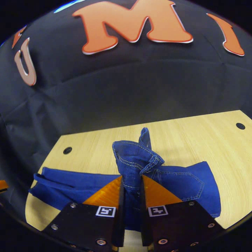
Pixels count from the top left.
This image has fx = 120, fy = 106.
Along the optical axis, the point at (162, 74) lies beyond the jeans at (185, 180) by 4.3 in.
Looking through the camera, the point at (59, 129) is about 20.4 in away.
When the point at (149, 48) and the point at (178, 73) are compared by camera distance, the farther is the point at (178, 73).
